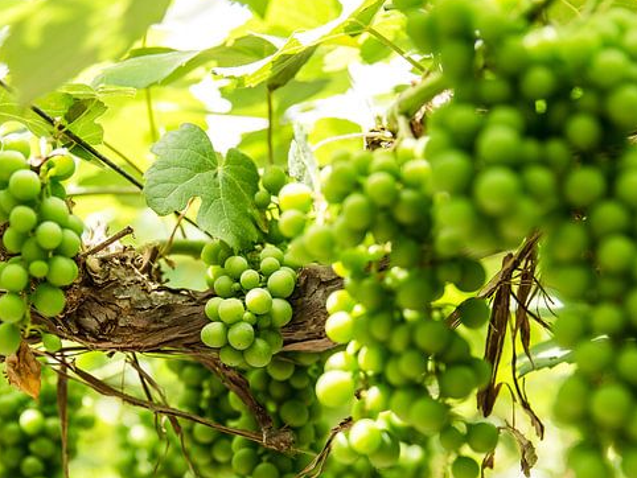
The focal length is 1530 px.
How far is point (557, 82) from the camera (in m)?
0.543
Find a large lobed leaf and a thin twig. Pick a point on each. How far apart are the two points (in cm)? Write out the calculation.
Large lobed leaf: at (205, 184), depth ≈ 76.2 cm
Thin twig: at (109, 390), depth ≈ 80.1 cm
Gap in the image plane ≈ 11.6 cm
Depth gap = 80.1 - 76.2 = 3.9 cm
Total distance = sqrt(gap in the image plane^2 + depth gap^2) = sqrt(11.6^2 + 3.9^2) = 12.2 cm
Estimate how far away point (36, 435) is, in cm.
92.0
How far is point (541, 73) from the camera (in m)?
0.537
